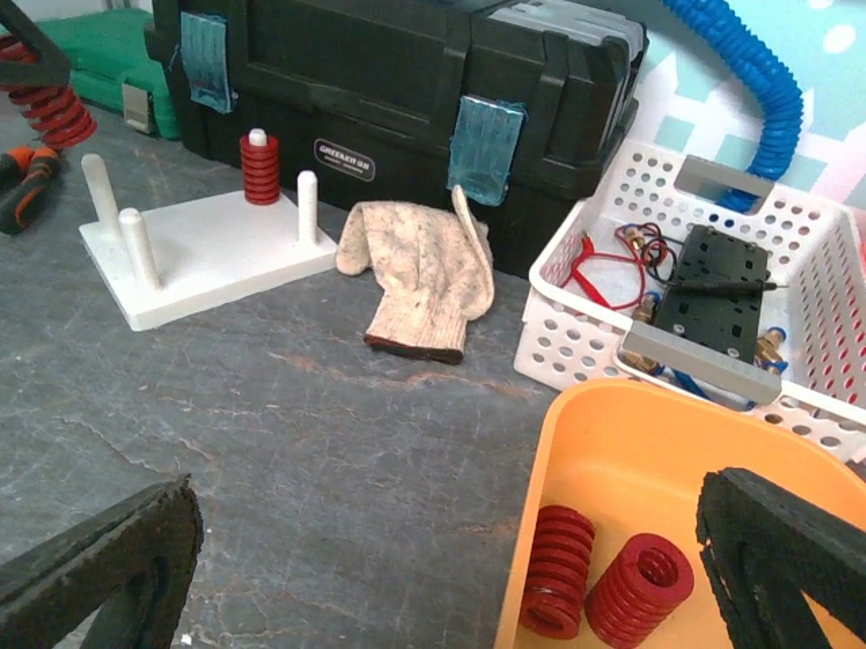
> Say how far the large red coil spring at pixel column 260, row 158 is from the orange bin at pixel column 627, row 453.
Options: 74.7 cm | 15.6 cm | 163.5 cm | 34.1 cm
34.1 cm
> I'm curious how wide the large red coil spring at pixel column 260, row 158 is.
Options: 4.0 cm | 5.9 cm | 2.8 cm
2.8 cm
> How long is the large red coil spring at pixel column 260, row 158?
Options: 11.7 cm | 5.9 cm
5.9 cm
> Let me know the depth of the orange bin.
Options: 94.1 cm | 29.5 cm | 168.0 cm | 52.7 cm
29.5 cm
